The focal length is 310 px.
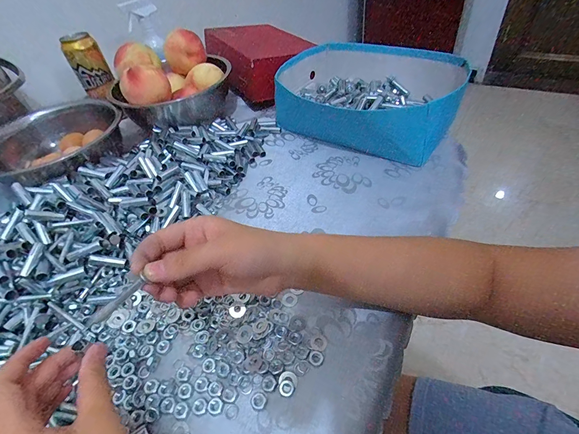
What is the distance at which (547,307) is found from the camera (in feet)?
0.875

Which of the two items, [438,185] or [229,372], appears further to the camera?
[438,185]

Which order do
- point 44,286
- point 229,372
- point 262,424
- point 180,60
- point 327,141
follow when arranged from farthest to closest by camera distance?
point 180,60, point 327,141, point 44,286, point 229,372, point 262,424

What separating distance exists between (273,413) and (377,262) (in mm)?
159

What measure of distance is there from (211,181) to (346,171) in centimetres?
20.8

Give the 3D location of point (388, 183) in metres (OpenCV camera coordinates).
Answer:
(0.145, -0.049, 0.449)

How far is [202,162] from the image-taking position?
0.490 metres

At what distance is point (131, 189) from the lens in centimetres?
44.0

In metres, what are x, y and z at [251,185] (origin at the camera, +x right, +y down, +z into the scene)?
(-0.060, -0.049, 0.482)

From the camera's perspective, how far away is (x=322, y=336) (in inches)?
11.92

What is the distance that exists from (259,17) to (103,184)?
0.953m

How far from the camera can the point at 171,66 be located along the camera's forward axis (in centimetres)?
60.9

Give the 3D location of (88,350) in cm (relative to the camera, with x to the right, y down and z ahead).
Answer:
(-15.0, 10.0, 23.0)

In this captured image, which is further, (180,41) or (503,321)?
(180,41)

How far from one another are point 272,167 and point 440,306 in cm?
32.0

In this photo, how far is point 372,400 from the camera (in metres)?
0.266

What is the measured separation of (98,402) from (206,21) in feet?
4.298

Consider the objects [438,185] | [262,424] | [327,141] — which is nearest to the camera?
[262,424]

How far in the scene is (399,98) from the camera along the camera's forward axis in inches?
20.26

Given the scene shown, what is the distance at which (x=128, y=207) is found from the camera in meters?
0.416

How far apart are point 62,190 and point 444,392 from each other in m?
0.614

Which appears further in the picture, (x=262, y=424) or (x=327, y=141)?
(x=327, y=141)

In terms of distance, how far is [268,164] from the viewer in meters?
0.515
